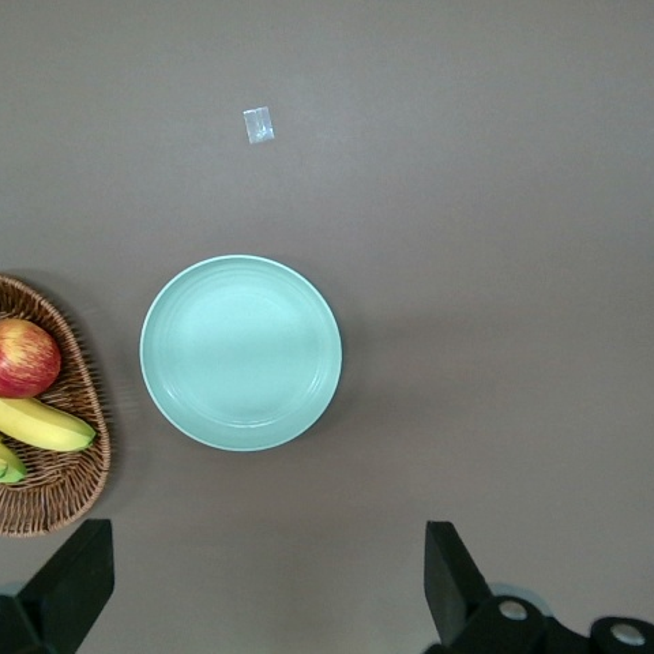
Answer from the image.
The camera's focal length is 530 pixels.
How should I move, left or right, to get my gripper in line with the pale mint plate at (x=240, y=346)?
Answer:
Left
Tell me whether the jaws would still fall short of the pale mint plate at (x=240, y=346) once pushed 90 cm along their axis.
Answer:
No
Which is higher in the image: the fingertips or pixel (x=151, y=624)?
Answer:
The fingertips
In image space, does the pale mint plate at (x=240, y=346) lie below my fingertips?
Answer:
No
